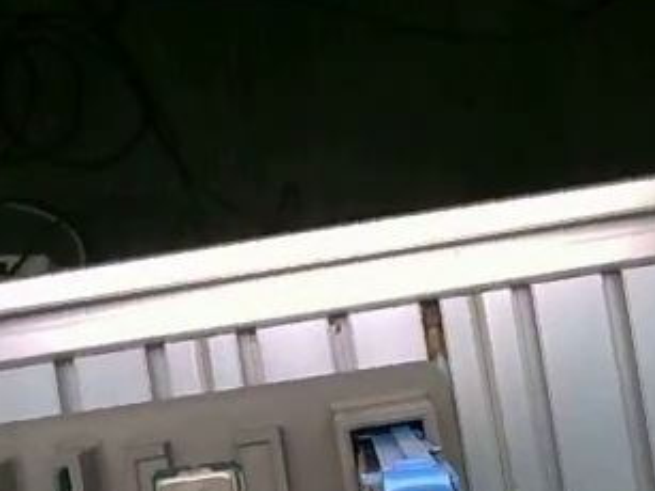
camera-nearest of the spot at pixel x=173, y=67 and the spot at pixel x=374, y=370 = the spot at pixel x=374, y=370
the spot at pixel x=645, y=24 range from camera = 1.21 metres
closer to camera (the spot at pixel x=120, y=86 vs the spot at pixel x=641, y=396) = the spot at pixel x=641, y=396
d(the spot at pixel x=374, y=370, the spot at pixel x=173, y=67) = 0.96 metres
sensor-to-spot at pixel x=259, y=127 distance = 1.21 metres
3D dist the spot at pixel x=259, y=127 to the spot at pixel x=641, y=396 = 0.92 metres
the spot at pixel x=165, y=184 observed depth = 1.21 metres
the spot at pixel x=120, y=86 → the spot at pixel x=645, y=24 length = 0.76 metres
